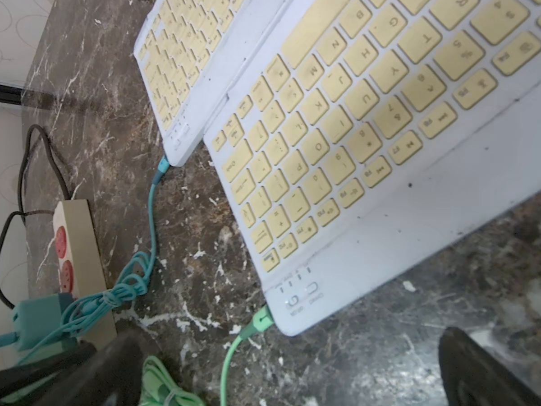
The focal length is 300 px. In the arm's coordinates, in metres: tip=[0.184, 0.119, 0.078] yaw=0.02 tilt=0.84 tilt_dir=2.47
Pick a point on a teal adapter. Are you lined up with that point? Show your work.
Teal adapter: pixel (39, 317)
Going straight down, the gripper lands at: (376, 293)
Error right in the image ~ -0.320 m
Error up in the image ~ -0.078 m
Image right, in the arm's axes = (cos(yaw), sin(yaw)) = (cos(0.02), sin(0.02)) = (1.000, 0.020)
Image up, in the arm's axes = (-sin(yaw), cos(yaw)) = (-0.020, 1.000)
Move = error right * image right + error up * image up = -0.320 * (1.000, 0.020) + (-0.078) * (-0.020, 1.000) = (-0.318, -0.084) m
New position = tip + move = (0.184, 0.119) + (-0.318, -0.084) = (-0.134, 0.035) m
Length of the move = sqrt((-0.318)**2 + (-0.084)**2) = 0.329 m
Lined up (within 0.02 m)? 0.329 >= 0.02, so no
